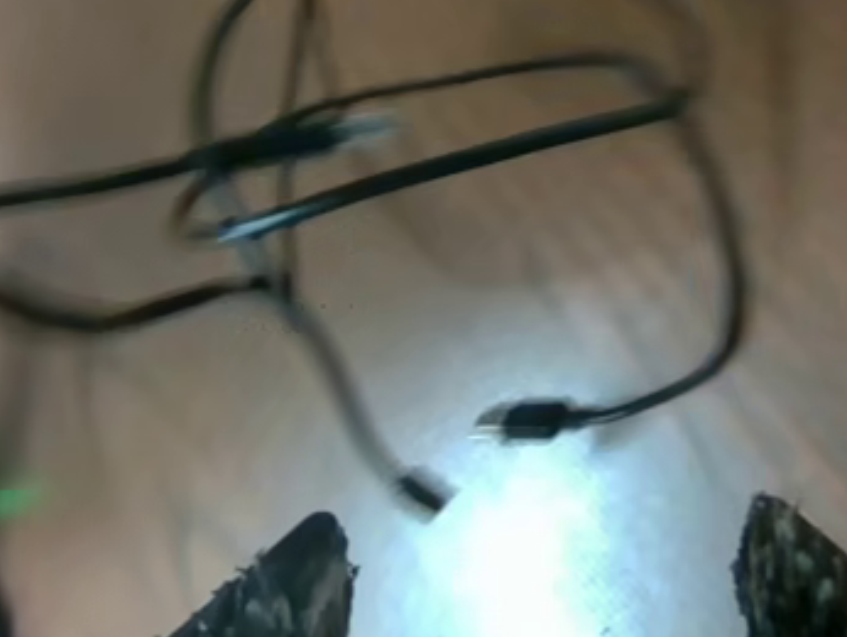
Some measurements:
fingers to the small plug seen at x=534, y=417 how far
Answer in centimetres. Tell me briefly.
Close to 21.3 cm.
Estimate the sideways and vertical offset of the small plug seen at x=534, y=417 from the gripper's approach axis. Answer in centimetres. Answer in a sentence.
It's 0.3 cm right and 9.8 cm down.
